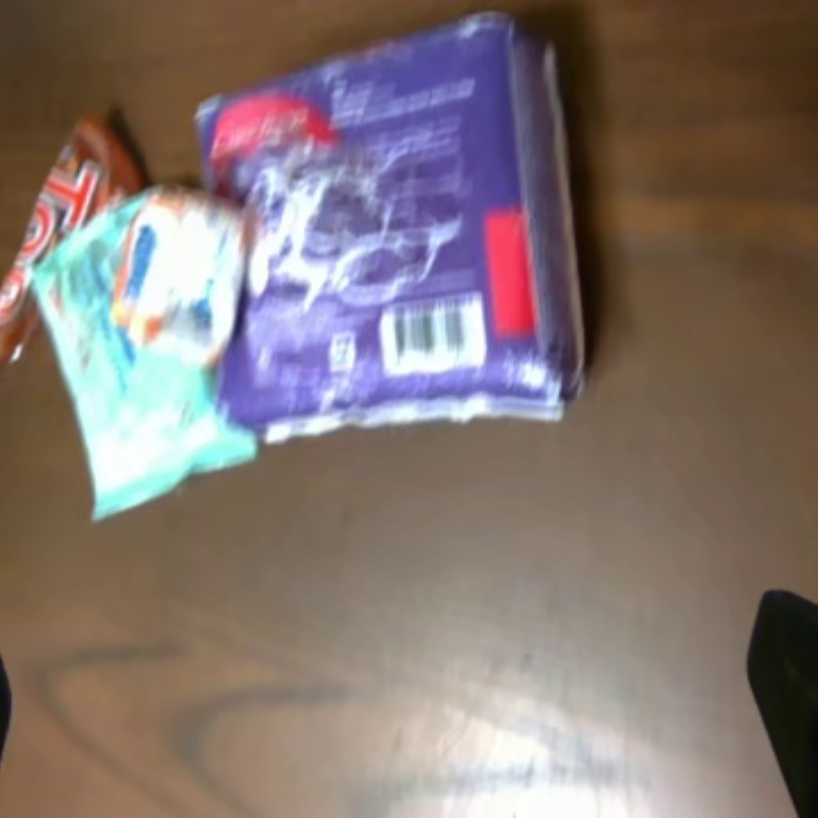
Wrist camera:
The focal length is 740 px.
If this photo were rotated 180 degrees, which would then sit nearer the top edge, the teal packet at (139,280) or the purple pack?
the teal packet

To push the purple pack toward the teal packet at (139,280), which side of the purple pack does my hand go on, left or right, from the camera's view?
right

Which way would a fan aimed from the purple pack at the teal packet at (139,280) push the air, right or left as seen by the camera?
left

